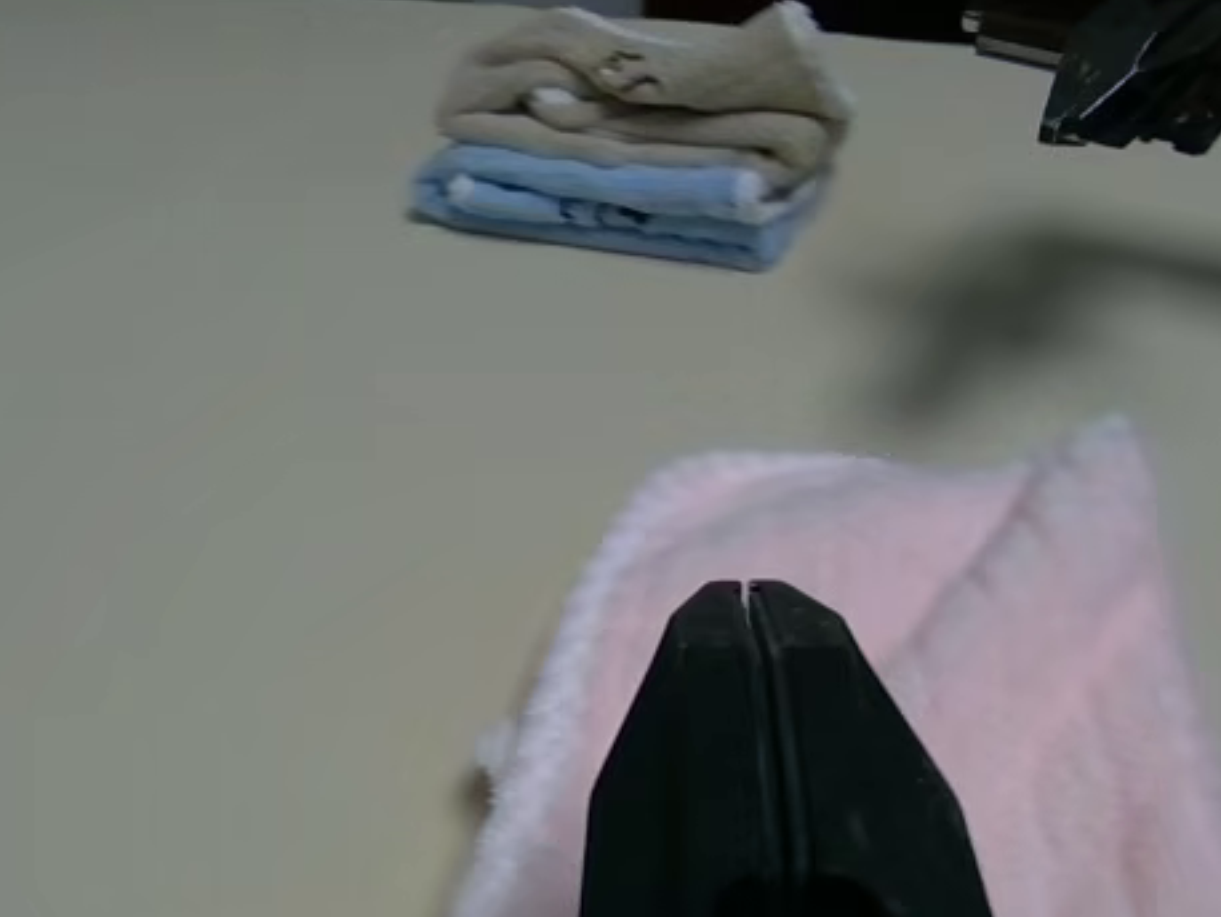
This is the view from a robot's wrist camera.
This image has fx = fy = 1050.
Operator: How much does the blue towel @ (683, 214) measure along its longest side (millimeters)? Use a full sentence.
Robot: At full length, the blue towel @ (683, 214) measures close to 167 mm.
